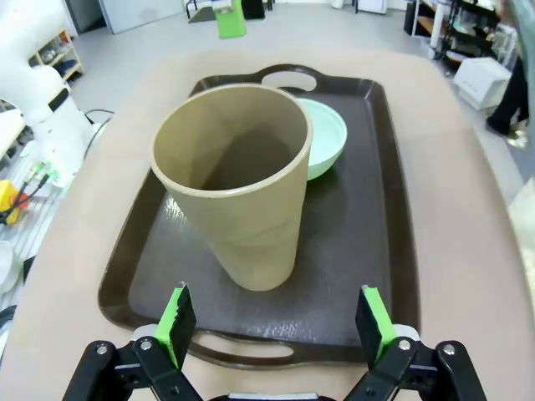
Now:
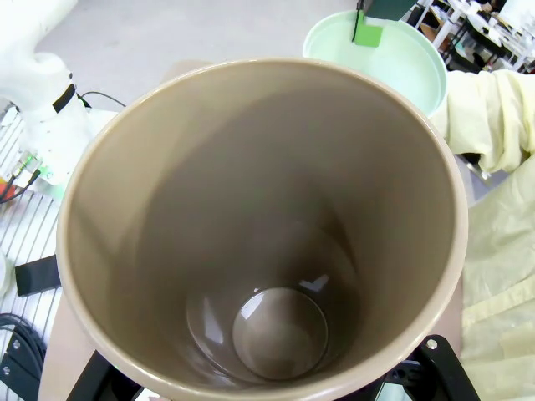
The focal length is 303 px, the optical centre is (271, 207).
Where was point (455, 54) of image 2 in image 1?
[456, 34]
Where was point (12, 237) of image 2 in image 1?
[25, 240]
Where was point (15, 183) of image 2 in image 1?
[26, 190]
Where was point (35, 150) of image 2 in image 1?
[42, 155]
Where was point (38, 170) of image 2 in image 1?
[46, 175]
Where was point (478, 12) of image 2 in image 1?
out of view
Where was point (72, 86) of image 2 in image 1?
[66, 90]
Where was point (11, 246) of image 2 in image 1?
[23, 247]
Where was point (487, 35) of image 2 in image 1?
[478, 3]
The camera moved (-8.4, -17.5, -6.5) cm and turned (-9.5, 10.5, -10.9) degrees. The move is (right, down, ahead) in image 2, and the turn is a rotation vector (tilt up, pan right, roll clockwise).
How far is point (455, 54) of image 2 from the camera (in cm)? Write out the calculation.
Same point in image 1: (456, 34)
Lens distortion: too large to triangulate
Estimated depth ~ 186.8 cm
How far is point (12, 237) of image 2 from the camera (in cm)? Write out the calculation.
Same point in image 1: (25, 240)
Lens distortion: too large to triangulate
Estimated depth ~ 45.5 cm
